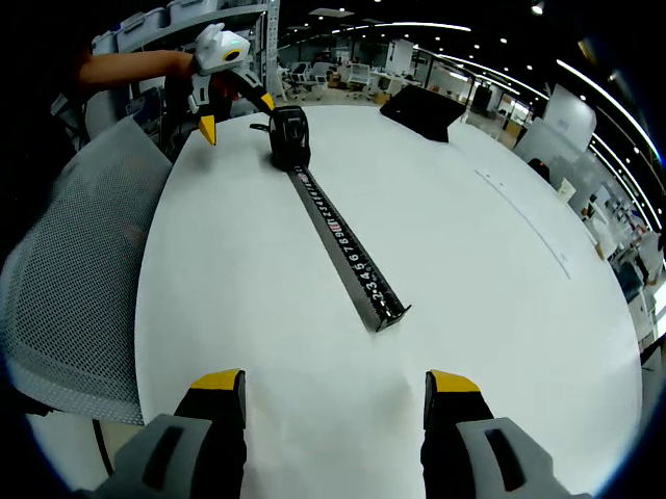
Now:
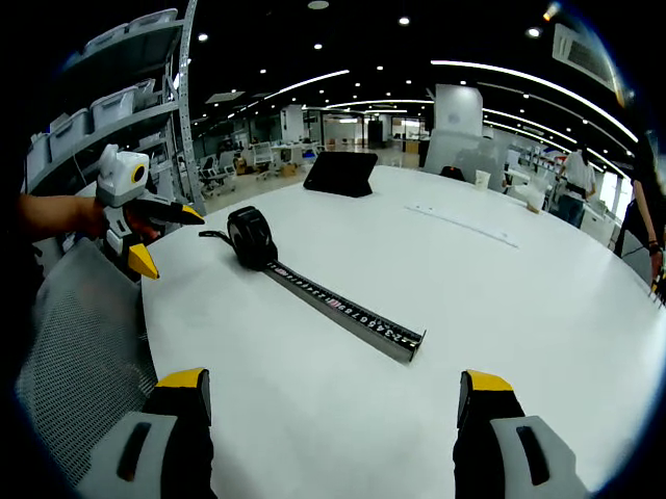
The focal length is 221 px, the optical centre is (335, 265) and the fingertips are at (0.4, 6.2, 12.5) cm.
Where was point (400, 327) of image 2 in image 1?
[386, 286]
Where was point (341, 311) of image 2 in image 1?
[336, 238]
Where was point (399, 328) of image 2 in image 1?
[385, 287]
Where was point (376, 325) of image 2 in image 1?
[363, 270]
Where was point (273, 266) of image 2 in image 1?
[298, 170]
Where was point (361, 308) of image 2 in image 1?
[359, 243]
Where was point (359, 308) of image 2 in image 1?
[357, 243]
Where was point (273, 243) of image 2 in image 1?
[308, 148]
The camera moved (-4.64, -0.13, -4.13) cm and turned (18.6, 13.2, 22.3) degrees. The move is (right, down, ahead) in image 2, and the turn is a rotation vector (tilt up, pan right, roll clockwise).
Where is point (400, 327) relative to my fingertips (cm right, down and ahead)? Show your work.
Match in image 1: (386, 286)
Lens distortion: small
With the camera's turn undone = (386, 286) rotated by (-18.6, -13.2, -22.3) degrees = (355, 347)
Parallax in x = 355 − 400 = -45 px
Pixels from centre = 355 − 335 = 20 px
Depth = (focal length × move right − pixels from centre × move ahead) / parallax = (221 × (-4.64) − 20 × (-4.13)) / (-45) = (-1025.44 − (-82.6)) / (-45) = -942.84 / (-45) = 21.0 cm
Right of the camera ≈ 6.5 cm
Down from the camera ≈ 6.4 cm
From the fingertips = (right, down, depth) − fingertips = (6.5, 6.4, 21.0) − (0.4, 6.2, 12.5) = (6.1, 0.2, 8.5) cm
Between the fingers? no
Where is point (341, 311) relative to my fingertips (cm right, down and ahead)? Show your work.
Match in image 1: (336, 238)
Lens distortion: small
With the camera's turn undone = (336, 238) rotated by (-18.6, -13.2, -22.3) degrees = (288, 321)
Parallax in x = 288 − 341 = -53 px
Pixels from centre = 288 − 335 = -47 px
Depth = (focal length × move right − pixels from centre × move ahead) / parallax = (221 × (-4.64) − (-47) × (-4.13)) / (-53) = (-1025.44 − 194.11) / (-53) = -1219.55 / (-53) = 23.0 cm
Right of the camera = (x − centre x) × depth / focal length = (341 − 335) × 23.0 / 221 = 0.6 cm
Down from the camera = (y − centre y) × depth / focal length = (311 − 265) × 23.0 / 221 = 4.8 cm
From the fingertips = (right, down, depth) − fingertips = (0.6, 4.8, 23.0) − (0.4, 6.2, 12.5) = (0.2, -1.4, 10.5) cm
Between the fingers? no
